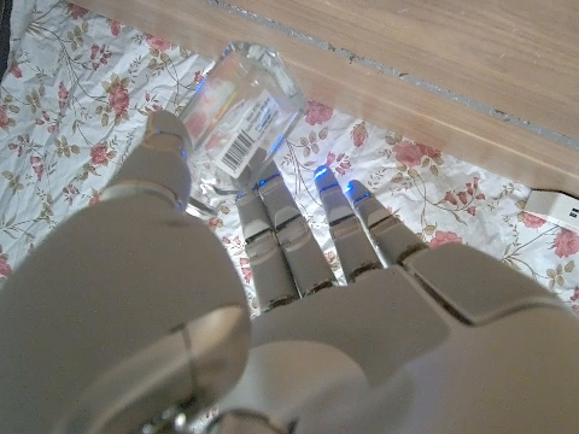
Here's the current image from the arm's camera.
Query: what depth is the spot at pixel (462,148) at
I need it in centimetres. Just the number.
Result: 45.1
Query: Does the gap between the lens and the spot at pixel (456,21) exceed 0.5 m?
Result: no
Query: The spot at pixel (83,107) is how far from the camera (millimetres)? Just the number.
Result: 680
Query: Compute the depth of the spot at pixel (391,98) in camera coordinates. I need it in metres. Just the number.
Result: 0.372
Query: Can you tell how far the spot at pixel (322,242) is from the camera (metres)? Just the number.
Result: 0.582
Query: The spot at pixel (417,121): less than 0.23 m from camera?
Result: no
